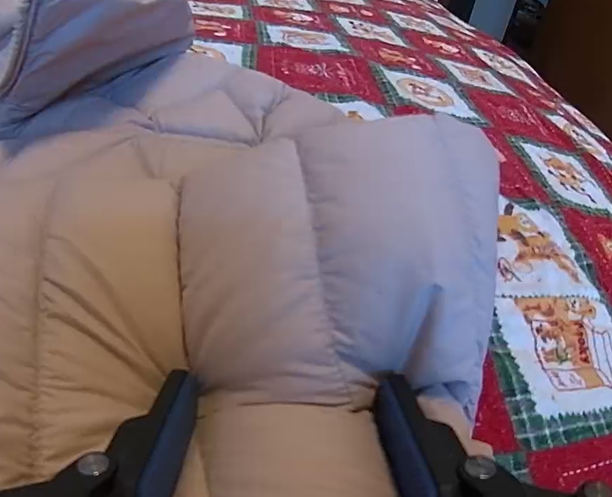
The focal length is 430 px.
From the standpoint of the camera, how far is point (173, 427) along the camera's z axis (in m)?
0.08

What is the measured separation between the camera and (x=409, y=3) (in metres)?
0.69

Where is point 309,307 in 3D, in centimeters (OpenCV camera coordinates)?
(0.1, 1.4, 9.9)

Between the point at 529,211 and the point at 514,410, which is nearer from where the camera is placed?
the point at 514,410

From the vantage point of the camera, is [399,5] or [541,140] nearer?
[541,140]

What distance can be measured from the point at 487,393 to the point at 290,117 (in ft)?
0.50

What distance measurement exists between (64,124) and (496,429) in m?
0.22

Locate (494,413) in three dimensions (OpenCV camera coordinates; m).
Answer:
(0.067, 0.056, 0.131)

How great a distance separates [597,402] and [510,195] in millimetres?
138

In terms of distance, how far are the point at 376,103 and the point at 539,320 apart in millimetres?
195

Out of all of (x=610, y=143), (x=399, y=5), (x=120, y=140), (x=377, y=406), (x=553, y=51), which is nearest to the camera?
(x=377, y=406)

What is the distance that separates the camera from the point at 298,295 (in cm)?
10.1

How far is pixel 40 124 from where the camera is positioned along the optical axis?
174 millimetres

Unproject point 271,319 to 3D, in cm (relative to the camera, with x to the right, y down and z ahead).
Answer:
(-0.8, 1.7, 9.8)

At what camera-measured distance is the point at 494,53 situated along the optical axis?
0.55 meters

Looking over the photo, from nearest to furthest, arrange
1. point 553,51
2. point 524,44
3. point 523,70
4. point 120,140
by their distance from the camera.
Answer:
point 120,140, point 523,70, point 553,51, point 524,44

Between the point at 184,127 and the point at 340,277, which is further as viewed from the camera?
the point at 184,127

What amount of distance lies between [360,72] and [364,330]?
0.30 m

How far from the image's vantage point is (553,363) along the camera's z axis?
15.1 cm

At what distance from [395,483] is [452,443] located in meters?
0.01

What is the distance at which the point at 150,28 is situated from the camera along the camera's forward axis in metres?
0.18

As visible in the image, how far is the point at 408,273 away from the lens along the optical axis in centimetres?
10.3

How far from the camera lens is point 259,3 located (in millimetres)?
500
